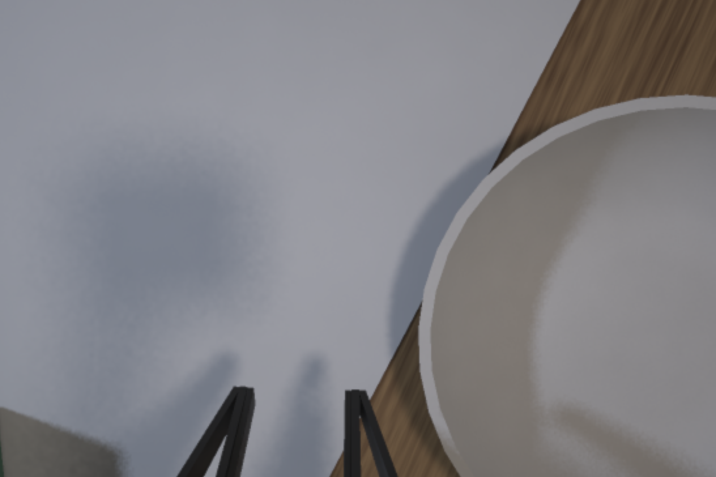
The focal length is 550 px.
what sideways move puts the gripper in line with the bowl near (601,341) in mm? right: 84
Give the lateral move that would center the gripper on point (328,324). (Unit: mm) right: 5
Break down the path from the hand to point (165,58) into its three gripper-frame parts. (Unit: mm) left: 51, up: 56, forward: 97
find the forward offset of point (41,47) from the fingertips along the approach axis
(Unit: mm) Just the number. 103
What advance is still needed to bring the fingertips level with the bowl in mm? Just the number. 36
Say the move that gets the fingers lined up with point (41,47). (Unit: mm) left: 96, up: 58
How deep is point (328,324) relative to the fingertips, in the gripper's pointing direction in mm? Just the number. 47
